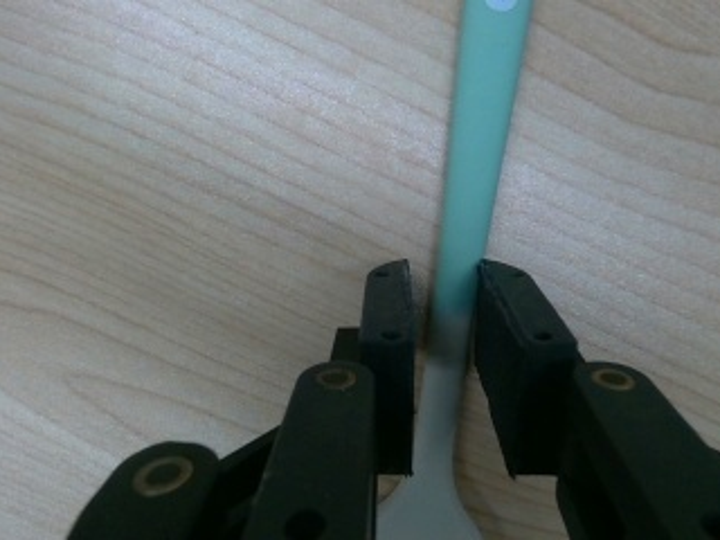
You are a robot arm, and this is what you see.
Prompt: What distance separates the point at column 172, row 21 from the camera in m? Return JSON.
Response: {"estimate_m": 0.109}

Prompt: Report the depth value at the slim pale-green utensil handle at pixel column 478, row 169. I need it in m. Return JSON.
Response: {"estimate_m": 0.103}

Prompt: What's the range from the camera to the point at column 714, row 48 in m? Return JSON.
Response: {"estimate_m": 0.102}

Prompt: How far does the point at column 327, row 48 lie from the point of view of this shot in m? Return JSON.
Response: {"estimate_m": 0.108}

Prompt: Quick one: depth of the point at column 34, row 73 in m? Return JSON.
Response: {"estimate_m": 0.112}

